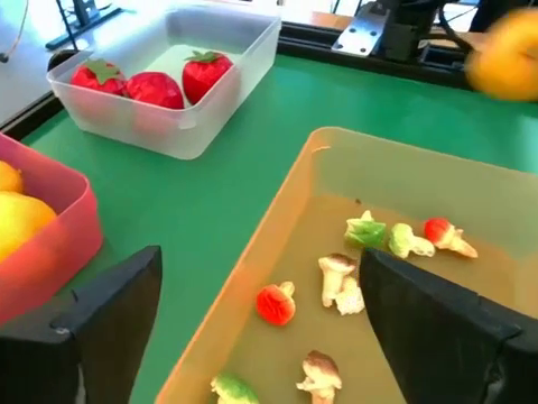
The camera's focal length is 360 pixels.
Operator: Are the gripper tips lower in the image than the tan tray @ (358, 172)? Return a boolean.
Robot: true
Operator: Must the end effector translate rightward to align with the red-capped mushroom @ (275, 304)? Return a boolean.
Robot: true
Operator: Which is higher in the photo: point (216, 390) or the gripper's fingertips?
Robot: the gripper's fingertips
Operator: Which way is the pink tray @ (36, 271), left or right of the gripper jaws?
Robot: left
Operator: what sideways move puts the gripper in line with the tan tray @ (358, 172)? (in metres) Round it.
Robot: right 0.10 m
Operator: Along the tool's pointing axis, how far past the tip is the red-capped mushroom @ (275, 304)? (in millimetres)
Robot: approximately 113 mm
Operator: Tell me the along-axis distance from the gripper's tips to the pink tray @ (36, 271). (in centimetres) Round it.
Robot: approximately 13 cm
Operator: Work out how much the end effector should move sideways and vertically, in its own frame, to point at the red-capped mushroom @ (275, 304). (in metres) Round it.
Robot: right 0.02 m; down 0.09 m
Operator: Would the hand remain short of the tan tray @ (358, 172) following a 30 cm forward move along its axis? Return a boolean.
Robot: false
